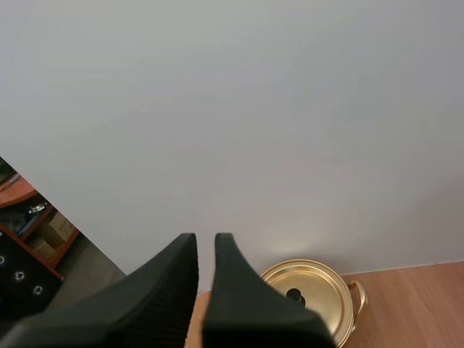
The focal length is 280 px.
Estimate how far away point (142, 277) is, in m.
0.082
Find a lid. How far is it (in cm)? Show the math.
Location: (308, 282)
Edges: (283, 261), (352, 323)
Apparent size = √((352 − 283)² + (323 − 261)²) = 93 px
Real size ≈ 14.2 cm
Depth = focal length × real size / apparent size = 280 × 14.2 / 93 = 42.8 cm
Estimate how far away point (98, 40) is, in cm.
29.9
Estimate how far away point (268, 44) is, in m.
0.290
